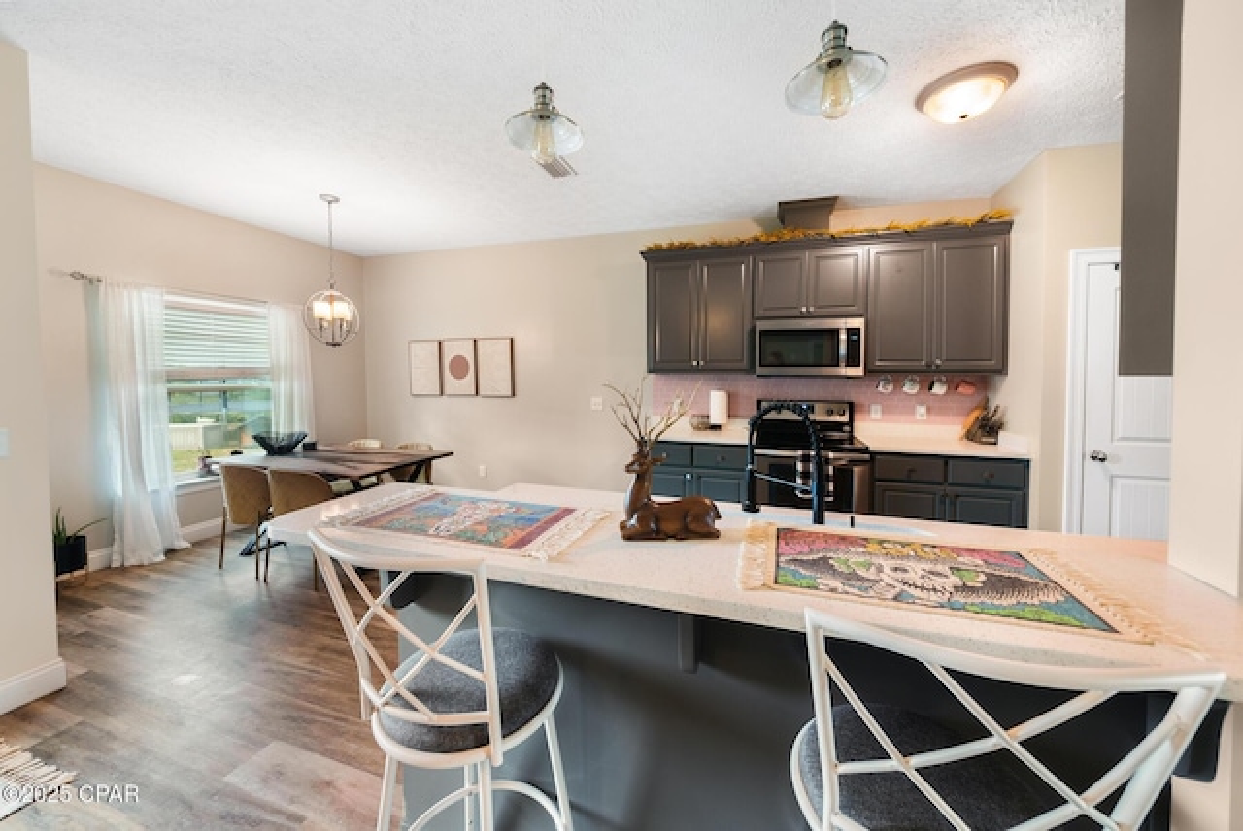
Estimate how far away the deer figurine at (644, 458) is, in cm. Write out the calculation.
Edge pixels: (638, 389), (651, 540)
Actual size ≈ 38.1 cm
Size in pixels = √((651 - 638)² + (540 - 389)²) = 152 px
Focal length ≈ 490 px
Distance = focal length · actual size / size in pixels = 490 · 38.1 / 152 = 122.8 cm
